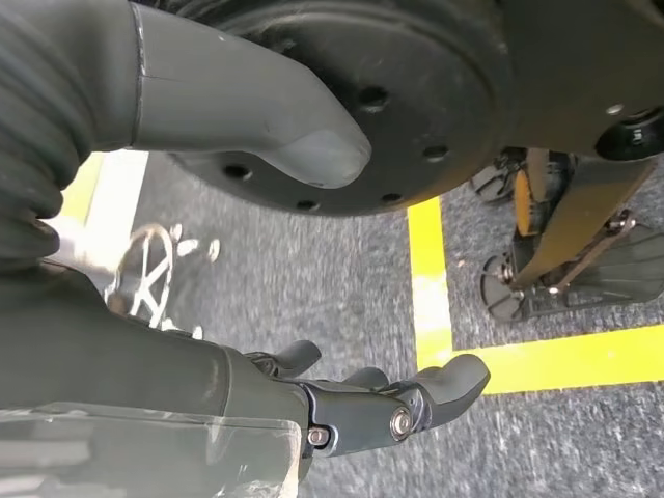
How far back from the lens is the spot at (409, 454), in inches? Digits only.

29.0

20 inches: is the spot at (549, 332) farther than that from the camera? Reply YES or NO.

YES

From this vantage point, how far off is the spot at (648, 257), in inches? Digits only.

23.0

the depth at the spot at (394, 293), in inches? Digits only.

33.6

Has the spot at (145, 192) got more than 30 inches of space between it and the camera? Reply YES or NO.

YES

